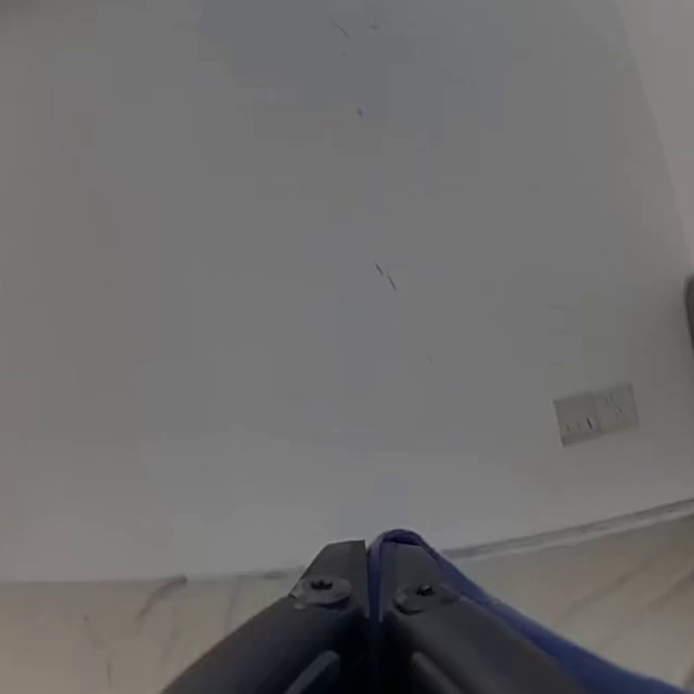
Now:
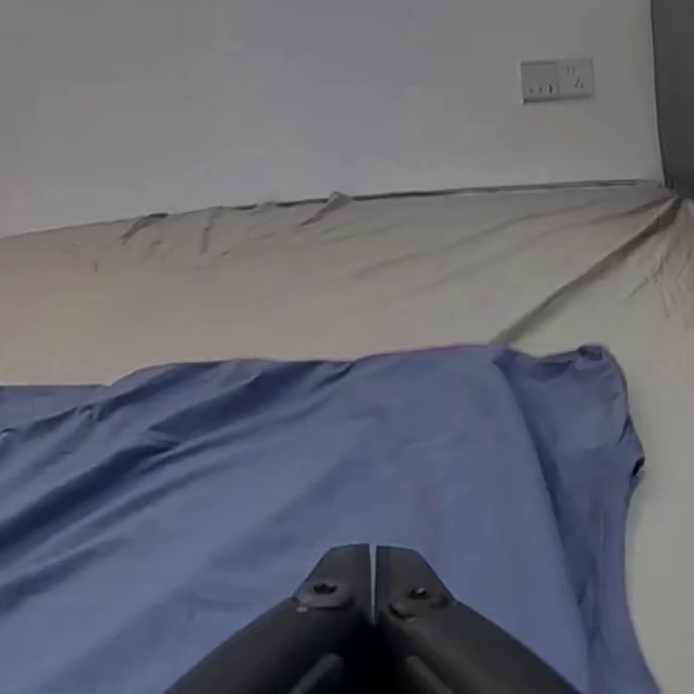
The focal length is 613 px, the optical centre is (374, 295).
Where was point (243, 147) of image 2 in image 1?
[264, 510]
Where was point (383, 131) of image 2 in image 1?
[413, 489]
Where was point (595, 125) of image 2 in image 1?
[639, 453]
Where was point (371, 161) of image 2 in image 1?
[403, 522]
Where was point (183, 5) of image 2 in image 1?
[190, 358]
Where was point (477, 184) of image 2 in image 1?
[520, 534]
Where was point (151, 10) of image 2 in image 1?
[157, 361]
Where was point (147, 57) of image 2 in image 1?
[156, 412]
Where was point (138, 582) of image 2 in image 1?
out of view
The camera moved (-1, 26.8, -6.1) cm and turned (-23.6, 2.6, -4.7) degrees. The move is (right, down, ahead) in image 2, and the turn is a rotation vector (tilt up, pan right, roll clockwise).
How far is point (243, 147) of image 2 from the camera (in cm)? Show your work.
Match in image 1: (264, 510)
Lens distortion: too large to triangulate
Depth by eye ≈ 150.7 cm
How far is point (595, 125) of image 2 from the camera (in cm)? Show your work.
Match in image 1: (639, 453)
Lens distortion: too large to triangulate
Depth by eye ≈ 138.7 cm
